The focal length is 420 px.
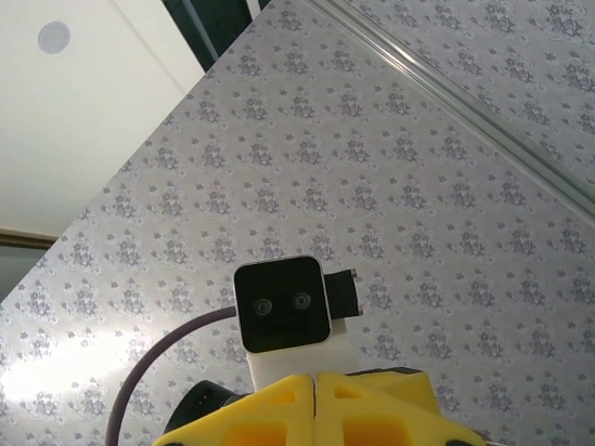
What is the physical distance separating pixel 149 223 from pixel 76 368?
285mm

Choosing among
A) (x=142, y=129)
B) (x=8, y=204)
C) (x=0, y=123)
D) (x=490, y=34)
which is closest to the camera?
(x=490, y=34)

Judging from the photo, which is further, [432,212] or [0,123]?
[0,123]

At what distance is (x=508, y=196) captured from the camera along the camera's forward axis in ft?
2.416

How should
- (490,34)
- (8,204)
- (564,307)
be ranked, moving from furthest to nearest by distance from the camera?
(8,204) → (564,307) → (490,34)

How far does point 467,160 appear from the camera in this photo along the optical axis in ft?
2.465

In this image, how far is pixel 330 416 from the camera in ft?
0.232

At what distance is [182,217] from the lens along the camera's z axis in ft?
2.535

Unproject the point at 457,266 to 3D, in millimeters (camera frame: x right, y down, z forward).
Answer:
(279, 76, 725)

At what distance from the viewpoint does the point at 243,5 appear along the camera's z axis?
9.520ft

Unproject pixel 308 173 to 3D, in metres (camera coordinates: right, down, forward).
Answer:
(0.020, -0.089, 0.769)

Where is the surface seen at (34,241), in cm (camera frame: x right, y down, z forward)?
(-157.4, 11.5, 255.2)

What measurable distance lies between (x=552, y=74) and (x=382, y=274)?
0.391 metres

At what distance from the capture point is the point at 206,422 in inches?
2.77

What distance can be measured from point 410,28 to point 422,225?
33.4cm

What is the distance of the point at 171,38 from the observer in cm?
235.1

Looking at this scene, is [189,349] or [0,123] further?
[0,123]

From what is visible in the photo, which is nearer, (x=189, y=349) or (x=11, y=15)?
(x=189, y=349)

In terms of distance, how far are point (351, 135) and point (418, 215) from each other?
0.620ft

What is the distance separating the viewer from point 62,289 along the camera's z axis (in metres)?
0.768

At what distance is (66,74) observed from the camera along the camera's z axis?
2.000 meters

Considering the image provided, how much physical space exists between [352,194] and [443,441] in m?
0.706

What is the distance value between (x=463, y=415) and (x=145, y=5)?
2216 millimetres
